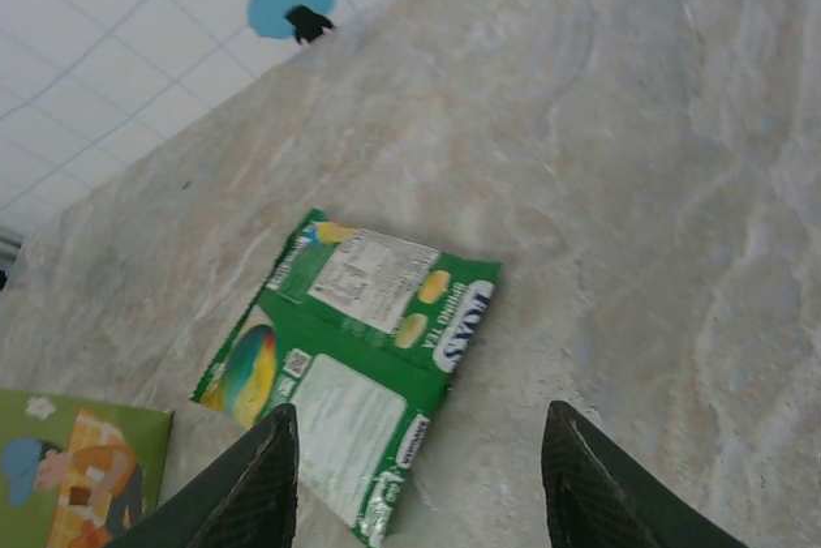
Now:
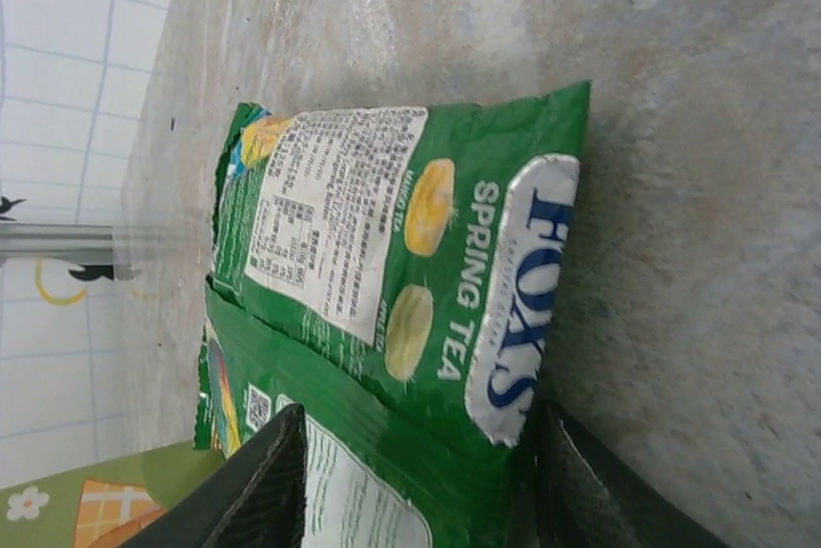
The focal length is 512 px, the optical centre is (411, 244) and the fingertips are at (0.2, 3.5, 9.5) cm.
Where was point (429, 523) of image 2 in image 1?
[407, 400]
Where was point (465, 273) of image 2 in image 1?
[443, 312]
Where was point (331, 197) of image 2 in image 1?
[378, 271]
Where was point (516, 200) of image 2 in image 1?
[469, 291]
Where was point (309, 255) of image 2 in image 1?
[357, 293]
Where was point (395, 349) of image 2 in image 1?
[401, 336]
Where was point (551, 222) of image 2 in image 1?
[480, 301]
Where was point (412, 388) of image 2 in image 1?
[407, 350]
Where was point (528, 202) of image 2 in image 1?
[473, 293]
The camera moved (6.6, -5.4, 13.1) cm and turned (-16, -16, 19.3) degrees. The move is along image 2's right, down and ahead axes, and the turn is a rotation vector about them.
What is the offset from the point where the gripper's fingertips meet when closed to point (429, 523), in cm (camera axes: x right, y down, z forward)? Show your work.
Match in image 1: (407, 400)
Lens distortion: small
With the camera's turn undone = (407, 400) rotated by (16, 16, -19.3) degrees = (578, 226)
Parallax in y = 226 − 523 = -297 px
Pixels from centre = 226 − 244 = -18 px
Depth = (focal length × move down − pixels from centre × move ahead) / parallax = (512 × (-5.4) − (-18) × 13.1) / (-297) = (-2764.8 − (-235.8)) / (-297) = -2529 / (-297) = 8.5 cm
Right of the camera = (x − centre x) × depth / focal length = (429 − 411) × 8.5 / 512 = 0.3 cm
Down from the camera = (y − centre y) × depth / focal length = (523 − 244) × 8.5 / 512 = 4.6 cm
Offset = (right, down, depth) − fingertips = (0.3, 4.6, 8.5) − (0.2, 3.5, 9.5) = (0.1, 1.1, -1.0) cm
Is that point where the fingertips would close? yes
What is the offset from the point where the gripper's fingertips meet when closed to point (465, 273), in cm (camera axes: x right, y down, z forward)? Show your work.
Match in image 1: (443, 312)
Lens distortion: small
With the camera's turn undone = (443, 312) rotated by (16, 16, -19.3) degrees = (589, 129)
Parallax in y = 129 − 273 = -144 px
Pixels from centre = 129 − 244 = -115 px
Depth = (focal length × move down − pixels from centre × move ahead) / parallax = (512 × (-5.4) − (-115) × 13.1) / (-144) = (-2764.8 − (-1506.5)) / (-144) = -1258.3 / (-144) = 8.7 cm
Right of the camera = (x − centre x) × depth / focal length = (465 − 411) × 8.7 / 512 = 0.9 cm
Down from the camera = (y − centre y) × depth / focal length = (273 − 244) × 8.7 / 512 = 0.5 cm
Offset = (right, down, depth) − fingertips = (0.9, 0.5, 8.7) − (0.2, 3.5, 9.5) = (0.7, -3.0, -0.8) cm
Is that point where the fingertips would close? no
